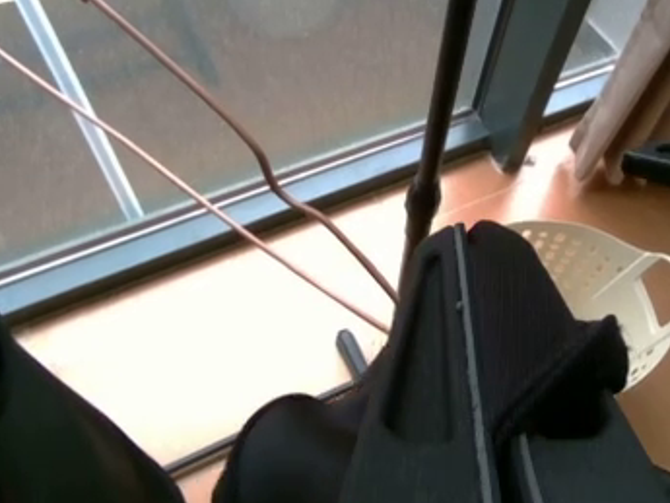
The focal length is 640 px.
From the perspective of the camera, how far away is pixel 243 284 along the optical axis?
1.57m

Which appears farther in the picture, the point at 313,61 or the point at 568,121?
the point at 568,121

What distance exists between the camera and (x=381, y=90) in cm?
150.4

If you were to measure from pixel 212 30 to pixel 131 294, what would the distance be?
2.230 feet

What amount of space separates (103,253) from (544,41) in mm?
1124

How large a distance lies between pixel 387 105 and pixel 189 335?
28.23 inches

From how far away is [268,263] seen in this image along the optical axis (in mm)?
1588

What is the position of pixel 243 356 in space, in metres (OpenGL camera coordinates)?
(-0.205, -0.240, -1.479)

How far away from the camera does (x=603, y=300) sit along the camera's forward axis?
1.40 m

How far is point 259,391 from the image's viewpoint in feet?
4.69

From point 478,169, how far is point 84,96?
104.5cm

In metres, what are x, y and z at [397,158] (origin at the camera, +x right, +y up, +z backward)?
(0.164, 0.245, -1.658)

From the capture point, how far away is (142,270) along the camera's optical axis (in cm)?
153.3

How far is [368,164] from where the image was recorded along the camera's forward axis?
5.400ft

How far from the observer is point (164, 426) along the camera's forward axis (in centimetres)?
140.0

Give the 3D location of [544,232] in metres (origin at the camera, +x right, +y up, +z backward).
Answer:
(0.466, 0.045, -1.366)

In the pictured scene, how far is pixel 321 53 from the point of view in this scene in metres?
1.33

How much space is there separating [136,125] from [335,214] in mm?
542

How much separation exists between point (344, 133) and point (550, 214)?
2.055 feet

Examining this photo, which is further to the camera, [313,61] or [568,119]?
[568,119]
